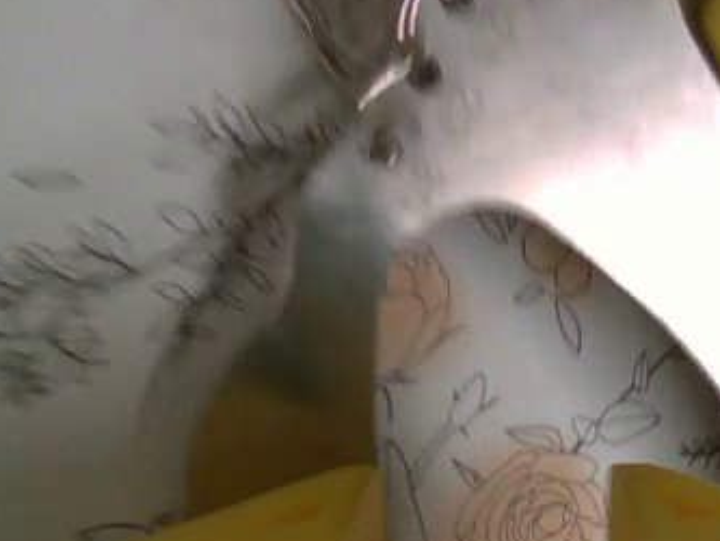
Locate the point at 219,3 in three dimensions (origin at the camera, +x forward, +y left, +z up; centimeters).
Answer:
(10.5, 1.7, 3.3)

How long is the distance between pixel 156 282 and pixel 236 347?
0.47 inches

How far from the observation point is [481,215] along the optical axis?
11.8 centimetres

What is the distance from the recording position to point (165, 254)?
101mm

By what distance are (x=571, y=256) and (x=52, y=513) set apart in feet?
0.244

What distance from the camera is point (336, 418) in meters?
0.109

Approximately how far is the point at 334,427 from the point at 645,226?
4.9cm

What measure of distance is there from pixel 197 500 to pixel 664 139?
0.242 ft

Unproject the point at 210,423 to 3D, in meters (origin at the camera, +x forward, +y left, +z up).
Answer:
(0.103, 0.017, -0.017)

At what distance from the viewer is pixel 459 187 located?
0.106m

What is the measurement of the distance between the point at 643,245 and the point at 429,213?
1.22 inches

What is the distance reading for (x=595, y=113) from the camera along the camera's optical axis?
107mm

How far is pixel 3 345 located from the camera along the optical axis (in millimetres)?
95

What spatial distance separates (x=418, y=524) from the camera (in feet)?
0.370

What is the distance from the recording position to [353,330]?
0.355 feet

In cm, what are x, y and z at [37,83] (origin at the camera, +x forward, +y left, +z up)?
(9.7, 3.5, 2.1)

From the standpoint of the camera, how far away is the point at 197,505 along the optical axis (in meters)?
0.102

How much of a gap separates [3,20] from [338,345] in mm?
53
